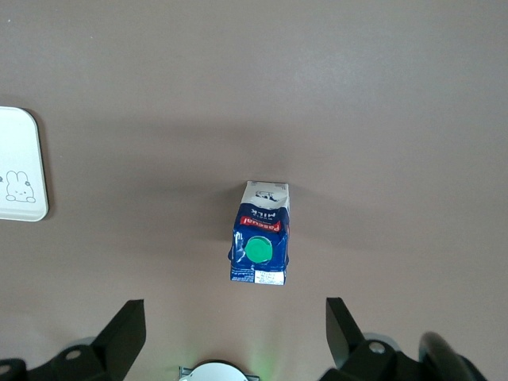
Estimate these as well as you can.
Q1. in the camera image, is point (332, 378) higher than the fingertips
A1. no

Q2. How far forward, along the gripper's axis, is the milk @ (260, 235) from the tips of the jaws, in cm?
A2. 22.3

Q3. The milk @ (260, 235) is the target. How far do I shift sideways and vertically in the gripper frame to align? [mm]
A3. 19 to the right, 21 down

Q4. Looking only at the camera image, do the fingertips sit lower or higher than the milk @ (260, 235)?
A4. lower

